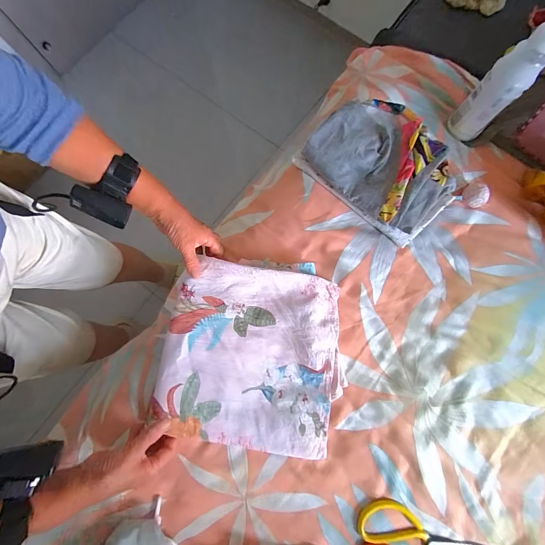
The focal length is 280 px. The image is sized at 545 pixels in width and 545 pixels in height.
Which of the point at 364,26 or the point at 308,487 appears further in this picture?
the point at 364,26

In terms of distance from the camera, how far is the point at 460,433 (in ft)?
1.52

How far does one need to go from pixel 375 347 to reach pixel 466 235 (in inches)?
10.55

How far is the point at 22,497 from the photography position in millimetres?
324

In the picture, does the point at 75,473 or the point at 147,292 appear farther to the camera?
the point at 147,292

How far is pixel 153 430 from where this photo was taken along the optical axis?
42.0 cm

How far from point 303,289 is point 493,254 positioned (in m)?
0.35

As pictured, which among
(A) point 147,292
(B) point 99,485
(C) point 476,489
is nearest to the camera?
(B) point 99,485

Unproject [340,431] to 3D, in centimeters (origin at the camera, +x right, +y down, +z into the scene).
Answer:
(11.3, 26.0, 47.4)

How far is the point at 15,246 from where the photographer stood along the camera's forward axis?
0.45 meters

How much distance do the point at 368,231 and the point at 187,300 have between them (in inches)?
13.61

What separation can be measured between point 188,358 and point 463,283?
19.45 inches

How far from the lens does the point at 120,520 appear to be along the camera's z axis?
452mm

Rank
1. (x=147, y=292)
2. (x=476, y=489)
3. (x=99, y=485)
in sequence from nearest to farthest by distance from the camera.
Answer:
(x=99, y=485)
(x=476, y=489)
(x=147, y=292)

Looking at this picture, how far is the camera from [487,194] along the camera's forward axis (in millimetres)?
483

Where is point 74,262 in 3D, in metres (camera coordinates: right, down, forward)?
(-0.386, -0.021, 0.557)

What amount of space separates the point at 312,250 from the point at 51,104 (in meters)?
0.40

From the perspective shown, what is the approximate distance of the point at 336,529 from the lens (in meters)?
0.45

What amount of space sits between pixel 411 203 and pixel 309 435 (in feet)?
1.35

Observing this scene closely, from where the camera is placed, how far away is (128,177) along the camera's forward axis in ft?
1.24

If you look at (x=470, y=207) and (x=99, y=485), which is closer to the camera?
(x=99, y=485)

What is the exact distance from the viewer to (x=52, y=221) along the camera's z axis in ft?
1.68

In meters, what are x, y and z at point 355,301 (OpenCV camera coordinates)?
(0.147, 0.050, 0.498)
